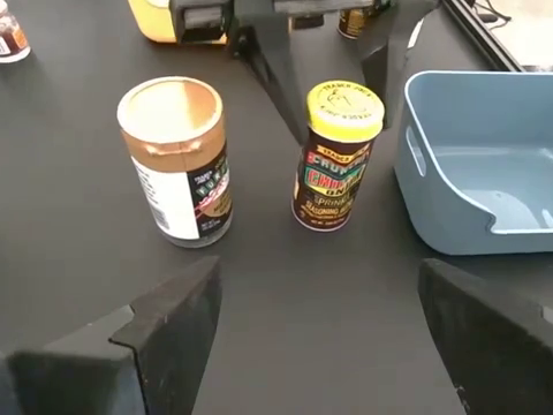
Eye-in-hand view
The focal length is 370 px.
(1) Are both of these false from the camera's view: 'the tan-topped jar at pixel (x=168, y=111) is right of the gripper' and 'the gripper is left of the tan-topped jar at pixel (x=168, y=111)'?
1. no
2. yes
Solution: 2
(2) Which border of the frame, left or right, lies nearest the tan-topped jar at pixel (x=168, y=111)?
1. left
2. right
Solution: 1
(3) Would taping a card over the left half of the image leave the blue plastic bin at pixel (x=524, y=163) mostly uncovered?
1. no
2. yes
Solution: 2
